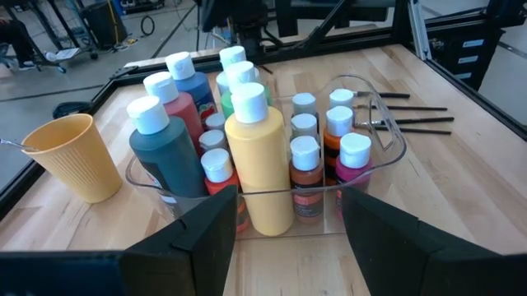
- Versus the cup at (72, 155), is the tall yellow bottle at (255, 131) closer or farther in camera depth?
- closer
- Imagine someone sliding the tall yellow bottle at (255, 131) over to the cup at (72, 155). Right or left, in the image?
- left
